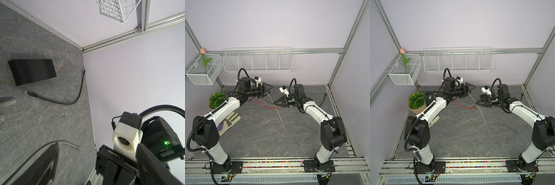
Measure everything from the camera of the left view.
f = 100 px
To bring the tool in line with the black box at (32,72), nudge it left.
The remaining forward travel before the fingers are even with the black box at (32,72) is 25.2 cm.
